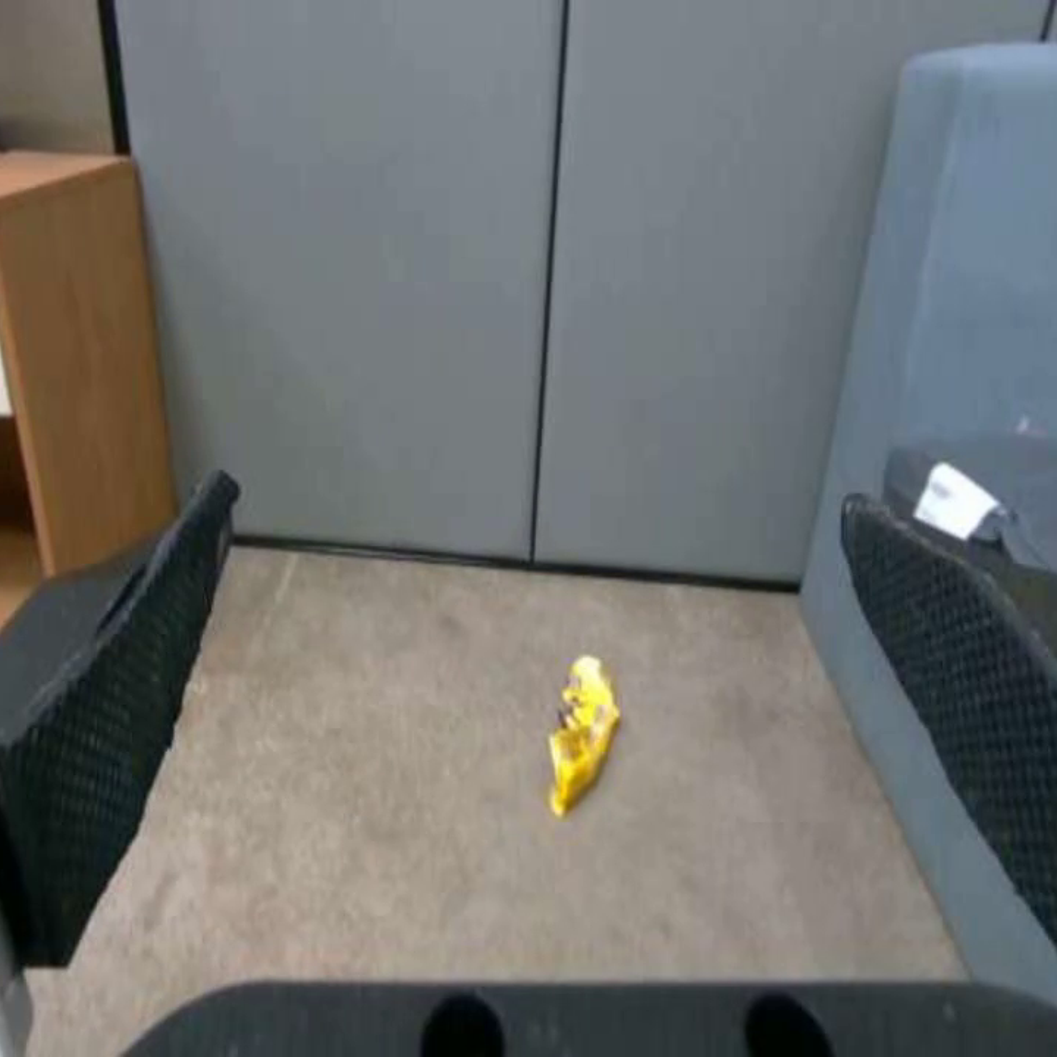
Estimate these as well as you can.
Operator: the yellow snack wrapper how wide
(Unit: inches)
Robot: 2.3
Operator: Estimate the camera's range to the yellow snack wrapper. (Unit: inches)
Robot: 30.5
Operator: What does the yellow snack wrapper measure lengthwise in inches?
Robot: 6.9
